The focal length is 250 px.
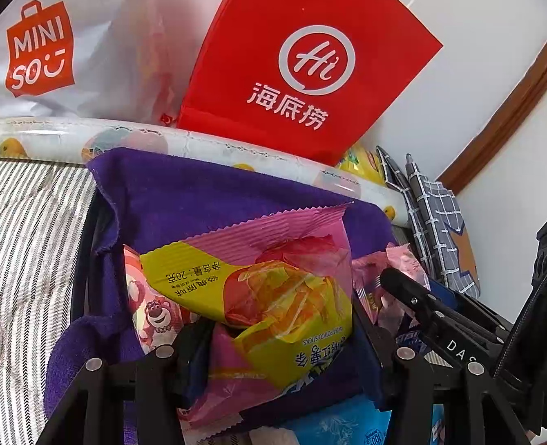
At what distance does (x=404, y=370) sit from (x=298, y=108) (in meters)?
0.28

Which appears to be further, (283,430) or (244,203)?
(244,203)

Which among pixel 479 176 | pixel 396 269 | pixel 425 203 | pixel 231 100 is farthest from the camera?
pixel 479 176

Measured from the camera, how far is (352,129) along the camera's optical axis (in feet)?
0.99

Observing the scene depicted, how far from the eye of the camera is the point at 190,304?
8.2cm

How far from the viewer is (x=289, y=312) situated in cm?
8.4

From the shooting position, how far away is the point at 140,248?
6.83 inches

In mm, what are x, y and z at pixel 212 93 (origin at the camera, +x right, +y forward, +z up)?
(-67, 240, 139)

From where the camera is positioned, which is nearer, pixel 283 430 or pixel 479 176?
pixel 283 430

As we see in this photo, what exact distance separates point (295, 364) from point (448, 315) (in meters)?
0.11

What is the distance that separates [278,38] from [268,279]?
0.762ft

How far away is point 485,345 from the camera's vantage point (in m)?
0.09

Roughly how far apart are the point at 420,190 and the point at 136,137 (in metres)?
0.41

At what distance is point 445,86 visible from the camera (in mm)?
384

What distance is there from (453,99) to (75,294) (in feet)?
2.23

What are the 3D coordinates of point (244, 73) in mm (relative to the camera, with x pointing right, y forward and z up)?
(-31, 228, 156)

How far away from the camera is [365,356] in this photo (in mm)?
76

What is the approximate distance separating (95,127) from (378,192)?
37.0 cm

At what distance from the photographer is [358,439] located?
95mm

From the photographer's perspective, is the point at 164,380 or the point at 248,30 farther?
the point at 248,30

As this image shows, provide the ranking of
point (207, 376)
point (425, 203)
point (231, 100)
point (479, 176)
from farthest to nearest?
point (479, 176), point (425, 203), point (231, 100), point (207, 376)

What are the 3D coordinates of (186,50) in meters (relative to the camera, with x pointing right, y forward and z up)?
(-0.122, 0.272, 0.237)

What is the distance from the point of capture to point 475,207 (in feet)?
1.76
